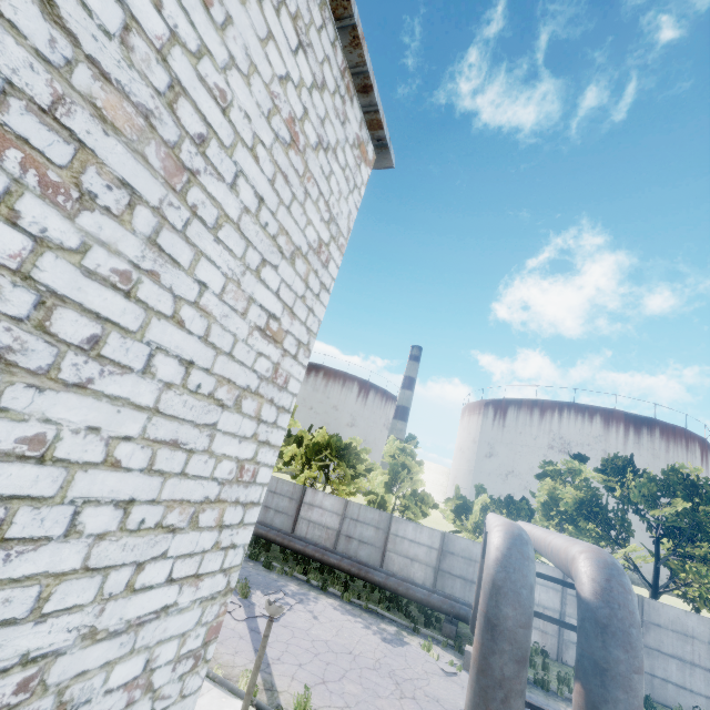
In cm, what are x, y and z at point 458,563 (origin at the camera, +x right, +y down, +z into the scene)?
(541, 1085, 1852)

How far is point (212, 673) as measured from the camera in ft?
27.8

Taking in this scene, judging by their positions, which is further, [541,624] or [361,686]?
[541,624]

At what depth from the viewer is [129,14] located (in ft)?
8.23

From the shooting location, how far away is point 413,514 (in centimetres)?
2239

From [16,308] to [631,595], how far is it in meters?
6.15

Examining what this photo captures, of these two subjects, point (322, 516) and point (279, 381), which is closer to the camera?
point (279, 381)

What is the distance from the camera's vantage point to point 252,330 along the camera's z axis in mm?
4160

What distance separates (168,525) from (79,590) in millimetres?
780

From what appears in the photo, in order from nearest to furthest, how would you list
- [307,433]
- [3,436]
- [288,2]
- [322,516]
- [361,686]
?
1. [3,436]
2. [288,2]
3. [361,686]
4. [322,516]
5. [307,433]

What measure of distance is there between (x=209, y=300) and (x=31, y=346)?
1.48 meters

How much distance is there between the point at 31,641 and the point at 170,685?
1954 millimetres

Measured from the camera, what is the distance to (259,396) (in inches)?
175

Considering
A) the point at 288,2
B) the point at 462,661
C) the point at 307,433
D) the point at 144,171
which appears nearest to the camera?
the point at 144,171

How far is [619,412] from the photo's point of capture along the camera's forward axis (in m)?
71.5

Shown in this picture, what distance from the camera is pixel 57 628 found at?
8.61ft

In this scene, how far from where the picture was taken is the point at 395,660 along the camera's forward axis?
11.9 m

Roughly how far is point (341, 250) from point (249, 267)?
2.31m

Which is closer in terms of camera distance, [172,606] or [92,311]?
[92,311]

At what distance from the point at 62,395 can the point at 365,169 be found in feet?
18.9

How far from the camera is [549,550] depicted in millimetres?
6137

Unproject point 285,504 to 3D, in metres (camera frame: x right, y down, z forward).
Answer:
(-4.40, 9.48, 22.55)

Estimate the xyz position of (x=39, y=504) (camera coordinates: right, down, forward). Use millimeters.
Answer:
(-2145, 1014, 2412)
